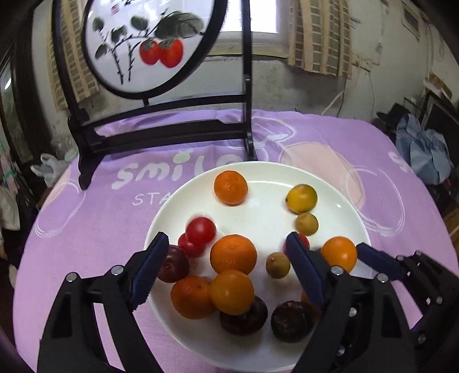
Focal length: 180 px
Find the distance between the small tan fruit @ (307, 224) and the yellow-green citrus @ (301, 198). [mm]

33

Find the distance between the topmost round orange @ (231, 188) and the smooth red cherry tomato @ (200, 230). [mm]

68

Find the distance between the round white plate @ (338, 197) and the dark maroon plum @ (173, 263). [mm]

215

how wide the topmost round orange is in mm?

45

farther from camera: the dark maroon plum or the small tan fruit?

small tan fruit

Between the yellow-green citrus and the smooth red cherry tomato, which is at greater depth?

yellow-green citrus

